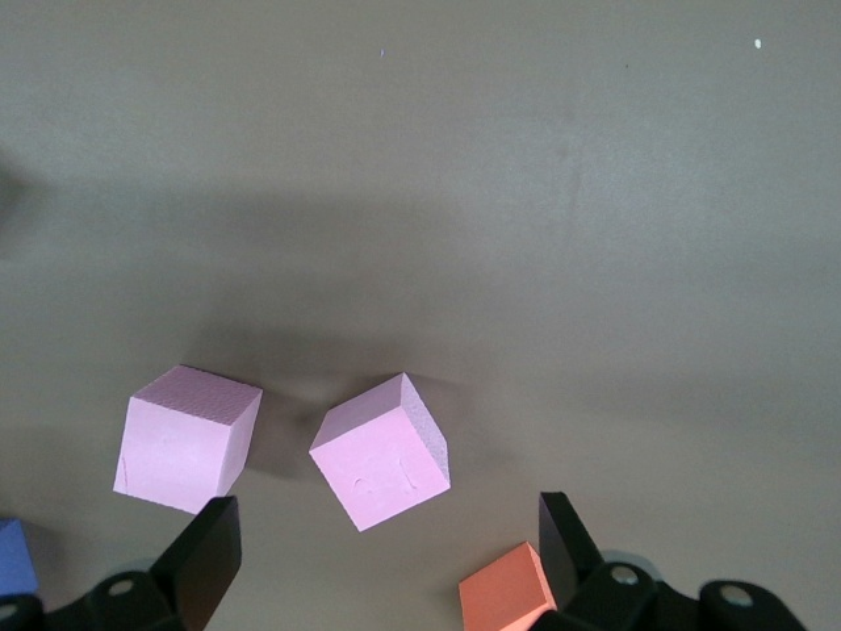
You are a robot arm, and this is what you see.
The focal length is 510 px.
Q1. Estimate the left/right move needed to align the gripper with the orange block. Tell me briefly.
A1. My estimate is 0.068 m to the right.

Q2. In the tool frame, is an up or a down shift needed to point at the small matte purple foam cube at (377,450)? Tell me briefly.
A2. It's down.

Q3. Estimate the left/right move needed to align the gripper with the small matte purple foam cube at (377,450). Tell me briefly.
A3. My estimate is 0.014 m to the left.

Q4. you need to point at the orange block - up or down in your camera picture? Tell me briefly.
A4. It's down.

